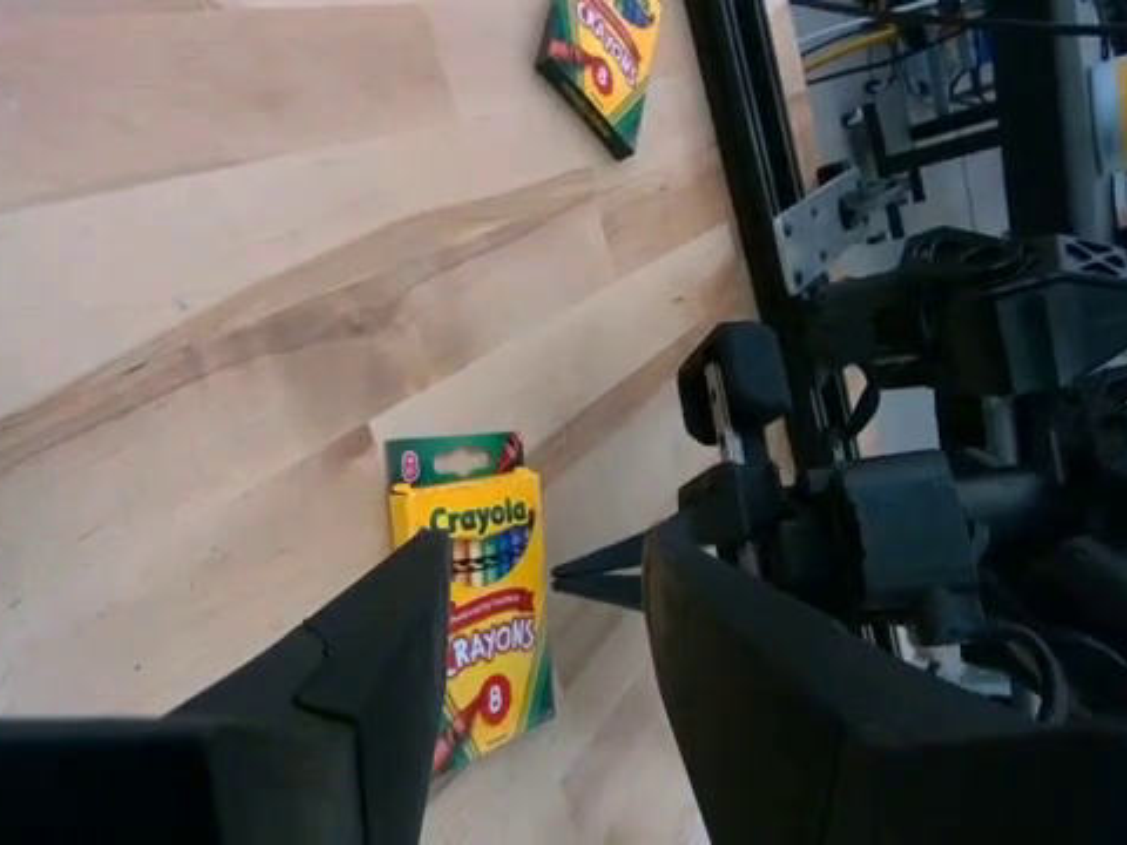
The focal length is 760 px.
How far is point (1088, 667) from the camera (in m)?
0.244
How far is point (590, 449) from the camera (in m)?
0.344
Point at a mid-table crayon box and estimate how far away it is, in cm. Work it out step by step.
Position in the image: (531, 590)
Edge pixels: (458, 435), (485, 753)
Apparent size = √((485 - 458)² + (753 - 435)²) = 319 px
True size ≈ 11.4 cm
Depth = focal length · true size / apparent size = 760 · 11.4 / 319 = 27.2 cm
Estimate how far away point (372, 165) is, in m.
0.261
